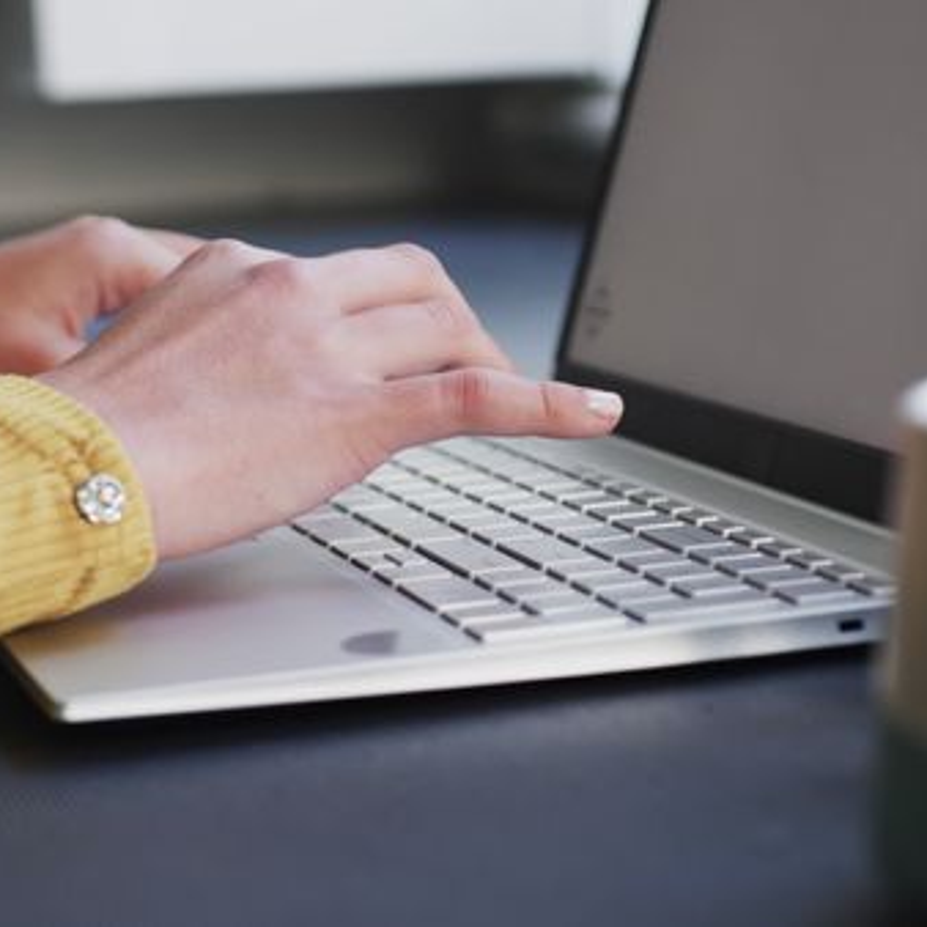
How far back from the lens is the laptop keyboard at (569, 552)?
approx. 97.2 centimeters

